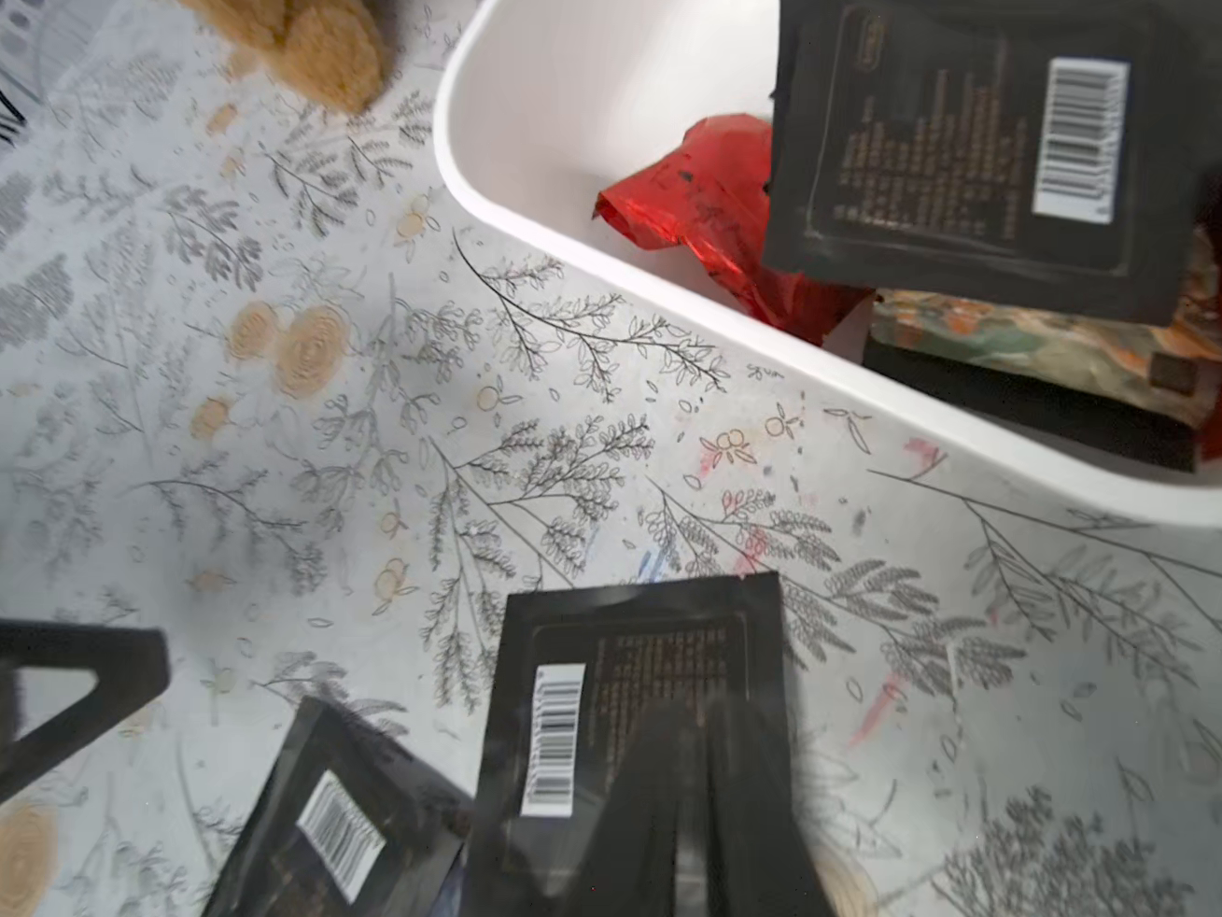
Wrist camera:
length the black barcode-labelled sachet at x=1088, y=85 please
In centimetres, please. around 3.5 cm
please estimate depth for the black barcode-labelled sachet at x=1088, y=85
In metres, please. around 0.139 m
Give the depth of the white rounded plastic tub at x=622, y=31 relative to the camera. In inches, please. around 9.4 in
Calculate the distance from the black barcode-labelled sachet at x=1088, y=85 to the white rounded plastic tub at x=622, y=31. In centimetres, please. around 16.5 cm
